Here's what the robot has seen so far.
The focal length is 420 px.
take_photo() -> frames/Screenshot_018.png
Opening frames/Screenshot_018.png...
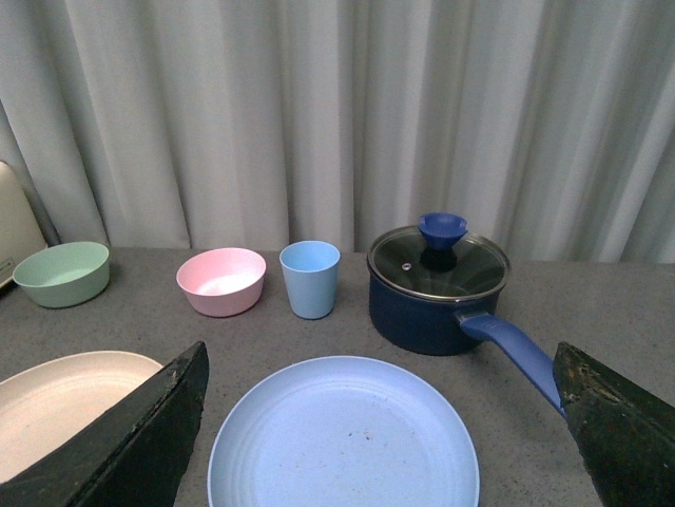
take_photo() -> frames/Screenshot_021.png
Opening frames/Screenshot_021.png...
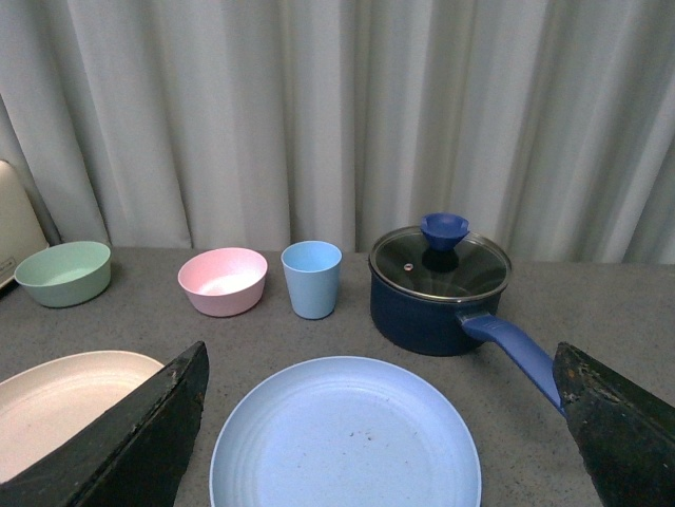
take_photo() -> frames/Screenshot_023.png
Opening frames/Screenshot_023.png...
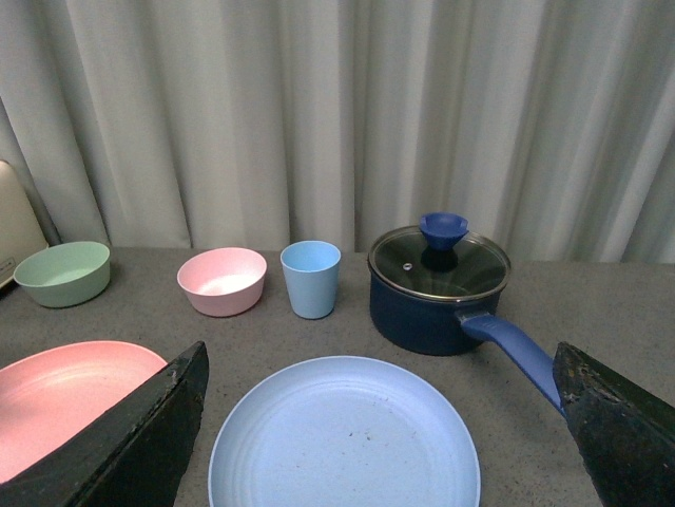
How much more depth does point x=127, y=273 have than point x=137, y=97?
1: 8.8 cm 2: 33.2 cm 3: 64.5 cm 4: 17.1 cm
1

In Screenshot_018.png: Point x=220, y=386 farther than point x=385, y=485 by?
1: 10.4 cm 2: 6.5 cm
1

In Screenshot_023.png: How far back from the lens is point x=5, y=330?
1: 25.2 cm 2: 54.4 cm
2

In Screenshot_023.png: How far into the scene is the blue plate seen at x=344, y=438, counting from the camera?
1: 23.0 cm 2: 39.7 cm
2

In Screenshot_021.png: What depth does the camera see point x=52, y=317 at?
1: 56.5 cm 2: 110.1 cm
1

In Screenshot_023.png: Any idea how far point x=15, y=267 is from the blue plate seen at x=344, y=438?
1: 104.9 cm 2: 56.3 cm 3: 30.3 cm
2

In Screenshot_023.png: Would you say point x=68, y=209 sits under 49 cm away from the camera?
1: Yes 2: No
2

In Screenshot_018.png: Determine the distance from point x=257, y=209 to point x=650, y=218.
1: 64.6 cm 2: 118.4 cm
1

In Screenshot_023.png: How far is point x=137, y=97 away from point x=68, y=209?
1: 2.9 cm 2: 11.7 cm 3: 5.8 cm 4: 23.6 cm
4

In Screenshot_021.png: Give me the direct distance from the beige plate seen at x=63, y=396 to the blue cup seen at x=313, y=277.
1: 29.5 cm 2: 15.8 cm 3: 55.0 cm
1

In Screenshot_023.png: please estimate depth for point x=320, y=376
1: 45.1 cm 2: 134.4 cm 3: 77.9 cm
1

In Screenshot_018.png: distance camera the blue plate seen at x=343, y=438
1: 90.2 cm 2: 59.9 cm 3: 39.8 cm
3

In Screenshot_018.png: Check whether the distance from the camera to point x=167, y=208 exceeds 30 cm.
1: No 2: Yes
2

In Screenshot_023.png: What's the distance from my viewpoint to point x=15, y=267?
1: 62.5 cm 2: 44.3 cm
1

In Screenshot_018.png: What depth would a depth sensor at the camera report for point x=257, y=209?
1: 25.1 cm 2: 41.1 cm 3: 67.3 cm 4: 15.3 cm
3

